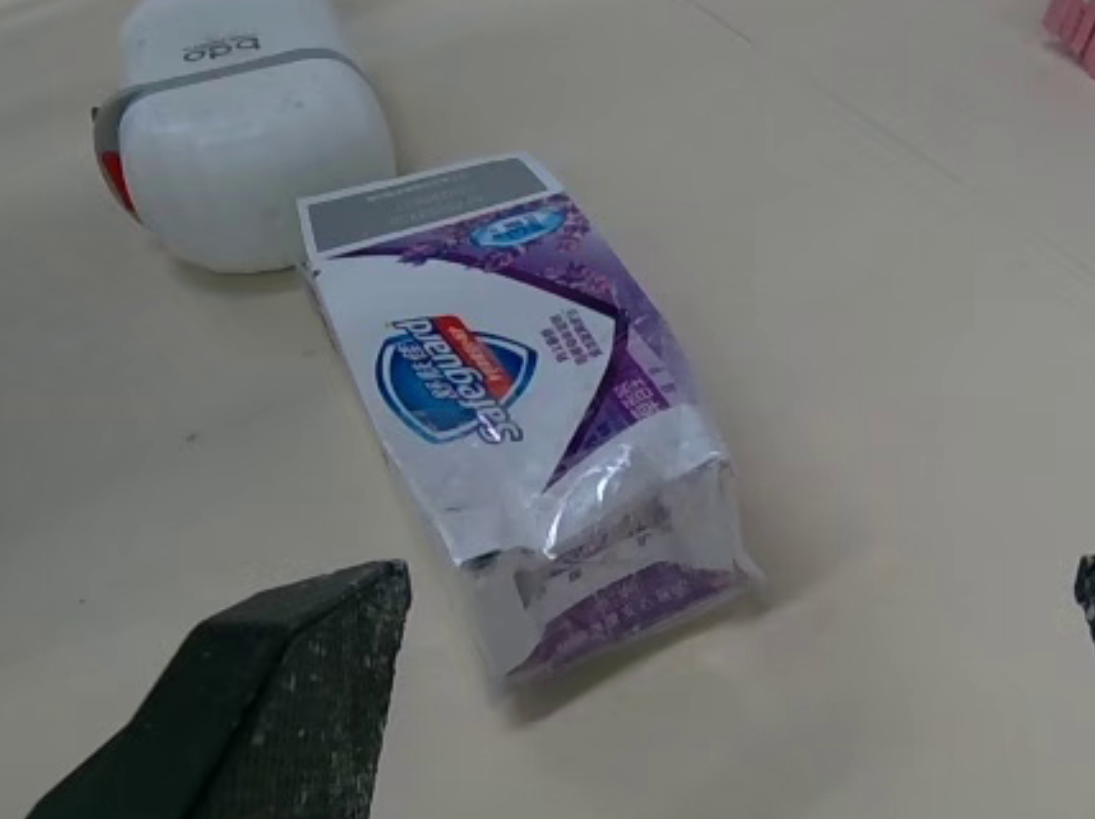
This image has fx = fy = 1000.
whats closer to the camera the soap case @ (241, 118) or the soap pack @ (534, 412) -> The soap pack
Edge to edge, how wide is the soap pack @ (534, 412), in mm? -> 57 mm
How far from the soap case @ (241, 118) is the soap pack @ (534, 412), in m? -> 0.122 m
